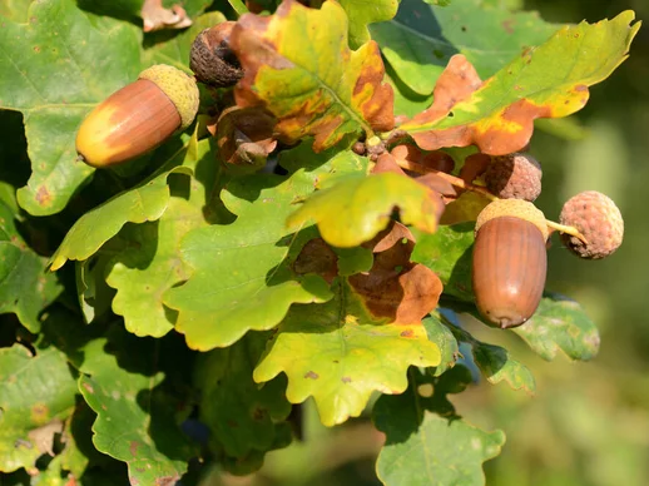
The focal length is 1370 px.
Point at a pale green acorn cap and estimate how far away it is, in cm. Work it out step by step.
Pixel: (514, 213)
Edges: (481, 211), (544, 217)
Span in the image = √((544 − 481)² + (217 − 211)²) = 63 px
Actual span ≈ 1.4 cm
Depth = focal length × actual span ÷ span in the image = 1370 × 1.4 ÷ 63 = 30.4 cm
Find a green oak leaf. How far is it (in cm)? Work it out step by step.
Pixel: (523, 89)
Edges: (415, 139), (638, 29)
Span in the image = √((638 − 415)² + (139 − 29)²) = 249 px
Actual span ≈ 5.7 cm
Depth = focal length × actual span ÷ span in the image = 1370 × 5.7 ÷ 249 = 31.4 cm
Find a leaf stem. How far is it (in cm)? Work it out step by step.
Pixel: (445, 177)
Edges: (395, 159), (498, 197)
Span in the image = √((498 − 395)² + (197 − 159)²) = 110 px
Actual span ≈ 2.5 cm
Depth = focal length × actual span ÷ span in the image = 1370 × 2.5 ÷ 110 = 31.1 cm
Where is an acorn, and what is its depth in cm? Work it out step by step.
Pixel: (509, 261)
Edges: (505, 327), (513, 199)
Span in the image = √((513 − 505)² + (327 − 199)²) = 128 px
Actual span ≈ 2.9 cm
Depth = focal length × actual span ÷ span in the image = 1370 × 2.9 ÷ 128 = 31.0 cm
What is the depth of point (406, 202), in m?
0.28
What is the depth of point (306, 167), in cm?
31.8
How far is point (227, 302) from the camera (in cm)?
29.9
